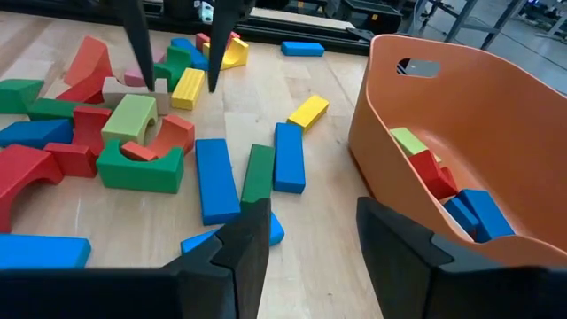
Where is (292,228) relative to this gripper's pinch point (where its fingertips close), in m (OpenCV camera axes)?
(-0.004, 0.038, 0.133)

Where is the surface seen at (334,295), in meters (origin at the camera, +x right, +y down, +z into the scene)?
(0.036, 0.098, 0.208)

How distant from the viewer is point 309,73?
45.5 cm

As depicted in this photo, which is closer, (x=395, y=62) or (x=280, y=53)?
(x=395, y=62)

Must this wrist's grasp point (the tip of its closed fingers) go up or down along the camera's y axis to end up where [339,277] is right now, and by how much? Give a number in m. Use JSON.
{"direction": "down", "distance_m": 0.071}

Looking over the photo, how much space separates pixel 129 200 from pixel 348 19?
7.063 feet

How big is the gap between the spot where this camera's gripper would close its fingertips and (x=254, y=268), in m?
0.037

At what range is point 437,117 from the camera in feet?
1.228

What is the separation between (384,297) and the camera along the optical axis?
0.267 ft

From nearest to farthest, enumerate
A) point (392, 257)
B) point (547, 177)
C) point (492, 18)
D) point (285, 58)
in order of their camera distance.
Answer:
point (392, 257) < point (547, 177) < point (285, 58) < point (492, 18)

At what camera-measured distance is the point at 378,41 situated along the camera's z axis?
29.0 cm

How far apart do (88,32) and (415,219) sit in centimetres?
48.0

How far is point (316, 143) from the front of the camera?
1.083 ft

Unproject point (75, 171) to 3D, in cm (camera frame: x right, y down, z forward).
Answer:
(-17.0, 0.9, 23.1)

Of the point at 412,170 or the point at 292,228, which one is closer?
the point at 412,170

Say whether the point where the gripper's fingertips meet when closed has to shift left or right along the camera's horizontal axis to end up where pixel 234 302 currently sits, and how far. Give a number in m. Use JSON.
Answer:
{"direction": "left", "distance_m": 0.022}

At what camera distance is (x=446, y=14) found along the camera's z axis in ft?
10.822

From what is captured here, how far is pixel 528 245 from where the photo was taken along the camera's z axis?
0.457ft

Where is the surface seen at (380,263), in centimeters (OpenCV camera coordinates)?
(2.8, 3.0, 8.3)

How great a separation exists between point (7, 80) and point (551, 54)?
16.166ft

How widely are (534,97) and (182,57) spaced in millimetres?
399

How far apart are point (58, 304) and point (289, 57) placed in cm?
48.3

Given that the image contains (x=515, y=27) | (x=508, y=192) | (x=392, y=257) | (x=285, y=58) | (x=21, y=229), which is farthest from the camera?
(x=515, y=27)

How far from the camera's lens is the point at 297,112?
0.345 m

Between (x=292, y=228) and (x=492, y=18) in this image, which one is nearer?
(x=292, y=228)

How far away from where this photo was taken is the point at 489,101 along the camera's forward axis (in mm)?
337

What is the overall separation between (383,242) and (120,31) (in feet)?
1.604
